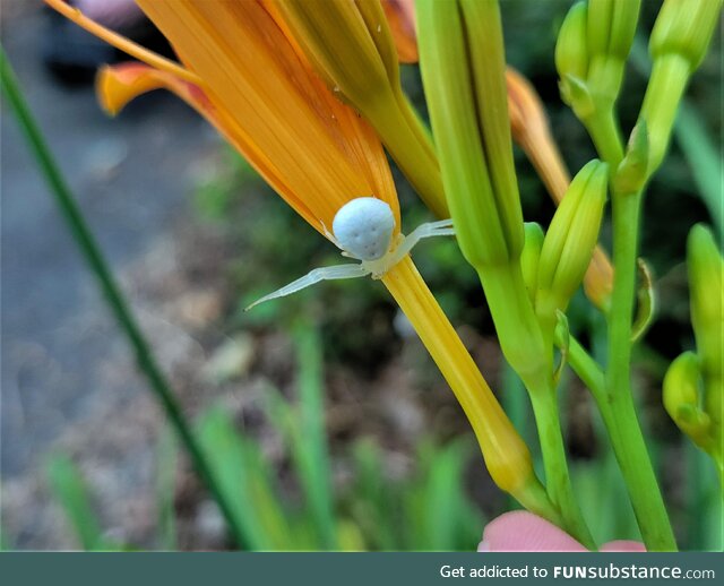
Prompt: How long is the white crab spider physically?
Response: 0.9 inches.

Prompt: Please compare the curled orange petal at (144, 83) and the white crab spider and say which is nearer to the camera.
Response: The white crab spider.

